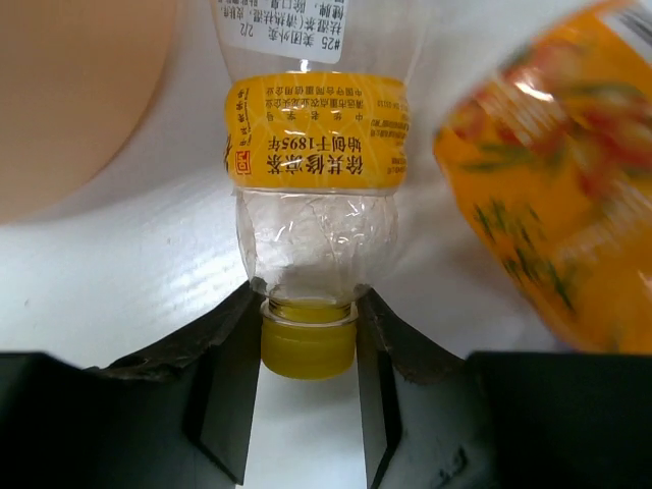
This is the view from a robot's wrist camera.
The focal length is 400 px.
[request] Distance of the yellow-label bottle from the lens? Report lengths in centimetres. Just the number.
[reply] 10.7
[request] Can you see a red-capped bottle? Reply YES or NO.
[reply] NO.
[request] At which pixel can you see the cap, and how far away, in centimetres?
[reply] (309, 351), 12.4 cm
